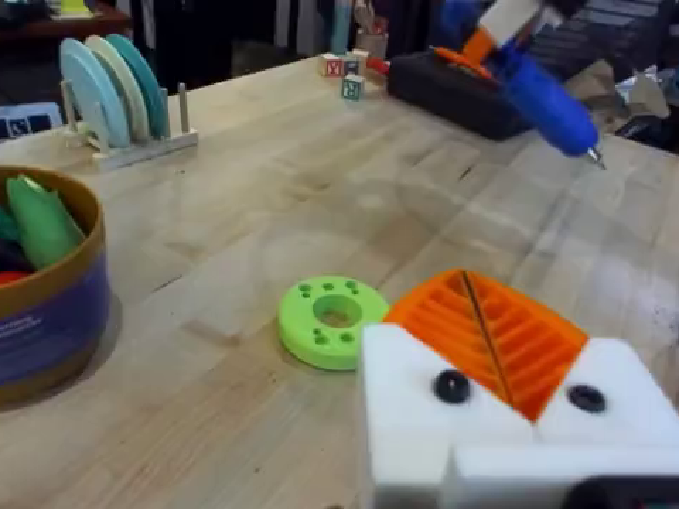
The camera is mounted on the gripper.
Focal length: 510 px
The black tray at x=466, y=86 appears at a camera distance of 30.6 in.
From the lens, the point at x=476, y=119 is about 30.4 in away.
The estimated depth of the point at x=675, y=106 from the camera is 70.7 in.
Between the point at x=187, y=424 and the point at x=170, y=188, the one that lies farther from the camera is the point at x=170, y=188.
